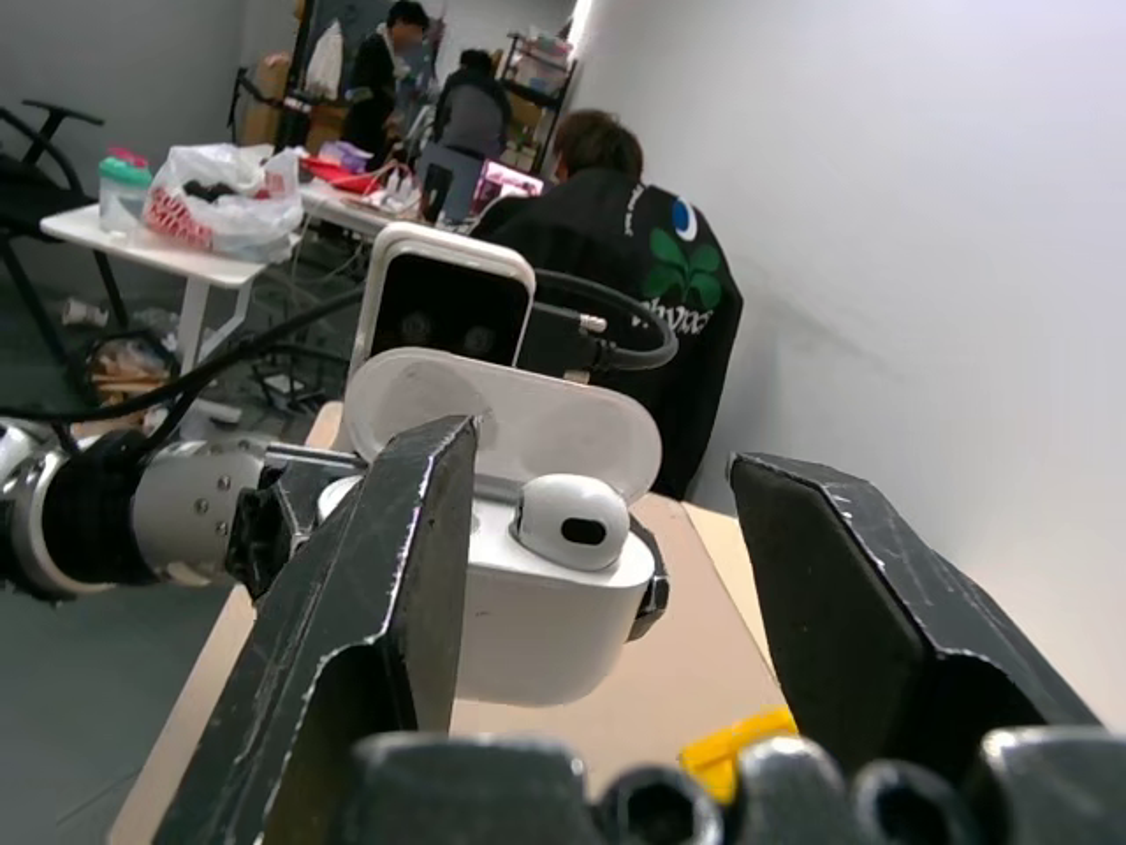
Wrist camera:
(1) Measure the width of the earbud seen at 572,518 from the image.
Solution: about 0.024 m
